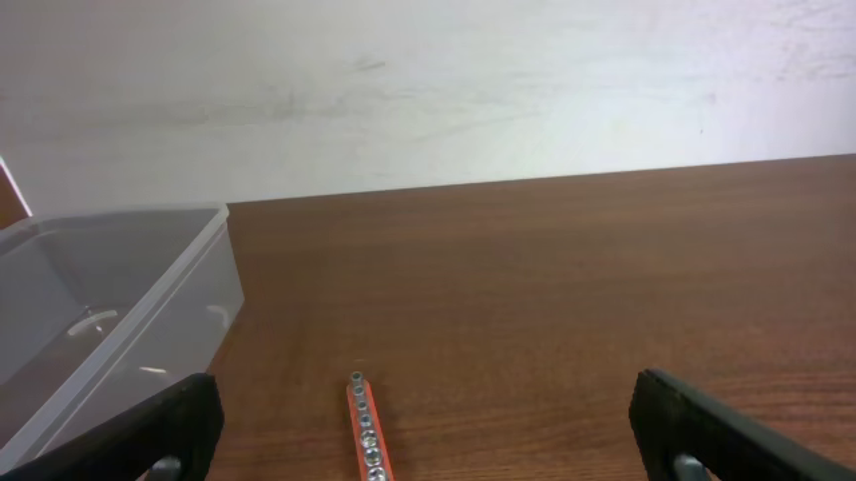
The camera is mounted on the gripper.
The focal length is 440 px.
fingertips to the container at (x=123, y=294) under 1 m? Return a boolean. True
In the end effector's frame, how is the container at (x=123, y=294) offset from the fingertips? 0.296 m left; 0.157 m down; 0.280 m forward
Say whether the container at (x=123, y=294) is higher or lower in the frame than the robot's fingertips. Higher
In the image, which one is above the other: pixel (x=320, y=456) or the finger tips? The finger tips
